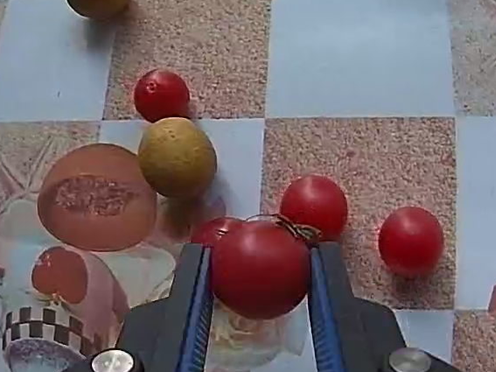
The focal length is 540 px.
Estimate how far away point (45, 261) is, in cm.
19.6
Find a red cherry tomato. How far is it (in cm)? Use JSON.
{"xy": [408, 237], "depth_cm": 14.9}
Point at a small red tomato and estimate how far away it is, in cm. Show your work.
Location: (311, 201)
Opposite edges: (287, 187), (346, 219)
Apparent size = sqrt((346 - 287)^2 + (219 - 187)^2) = 67 px
True size: about 2.1 cm
Distance = focal length * true size / apparent size = 540 * 2.1 / 67 = 16.9 cm
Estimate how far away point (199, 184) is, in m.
0.173
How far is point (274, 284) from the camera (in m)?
0.109
